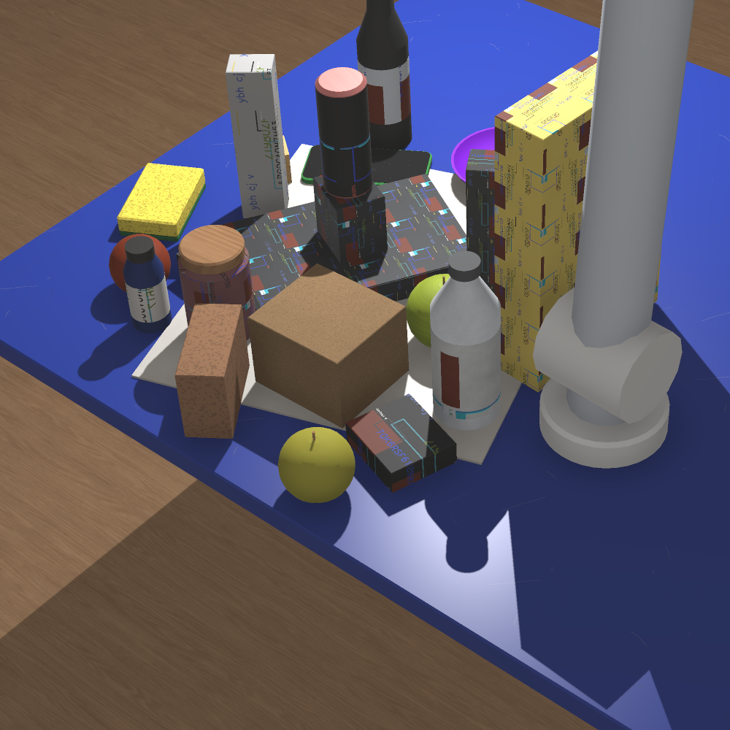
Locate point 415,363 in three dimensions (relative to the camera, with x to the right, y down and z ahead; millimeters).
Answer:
(52, -2, 1789)

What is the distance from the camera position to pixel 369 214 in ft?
6.04

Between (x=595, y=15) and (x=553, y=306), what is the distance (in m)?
2.21

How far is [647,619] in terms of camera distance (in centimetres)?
152.8

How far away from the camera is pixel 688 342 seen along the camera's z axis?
179.5 cm

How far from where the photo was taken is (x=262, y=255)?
188.7 cm

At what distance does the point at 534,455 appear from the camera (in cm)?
168.5

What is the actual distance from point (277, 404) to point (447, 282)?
237 millimetres

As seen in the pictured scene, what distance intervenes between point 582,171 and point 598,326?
0.15 metres

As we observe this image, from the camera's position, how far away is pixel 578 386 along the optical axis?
1628mm

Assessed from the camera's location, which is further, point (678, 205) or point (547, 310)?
point (678, 205)

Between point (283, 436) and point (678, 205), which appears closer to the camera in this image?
point (283, 436)

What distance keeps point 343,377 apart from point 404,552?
0.19 meters

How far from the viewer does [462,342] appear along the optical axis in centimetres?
163.5

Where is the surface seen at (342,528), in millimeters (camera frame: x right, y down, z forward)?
(-21, 153, 1627)

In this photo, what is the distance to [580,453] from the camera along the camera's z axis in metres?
1.66

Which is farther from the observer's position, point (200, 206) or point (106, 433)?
point (106, 433)

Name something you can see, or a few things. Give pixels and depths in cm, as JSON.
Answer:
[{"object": "jar", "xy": [216, 270], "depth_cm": 174.6}, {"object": "box", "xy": [212, 371], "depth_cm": 167.0}]
